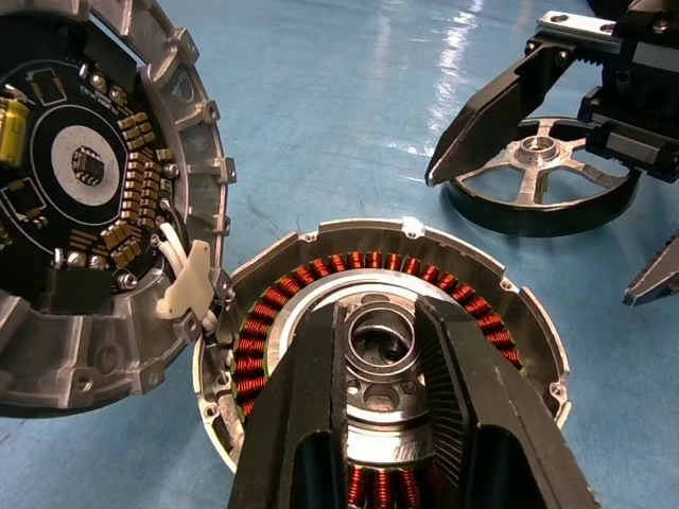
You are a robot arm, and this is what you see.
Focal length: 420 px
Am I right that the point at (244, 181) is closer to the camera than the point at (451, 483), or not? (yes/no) no
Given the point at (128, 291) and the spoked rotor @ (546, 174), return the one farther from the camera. the spoked rotor @ (546, 174)
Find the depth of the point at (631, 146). 15.9 centimetres
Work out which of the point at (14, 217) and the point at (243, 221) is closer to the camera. the point at (14, 217)
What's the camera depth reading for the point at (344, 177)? 21.5 centimetres
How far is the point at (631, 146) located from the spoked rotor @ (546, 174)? 3.9 centimetres
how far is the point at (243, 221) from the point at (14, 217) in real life 11.8 centimetres
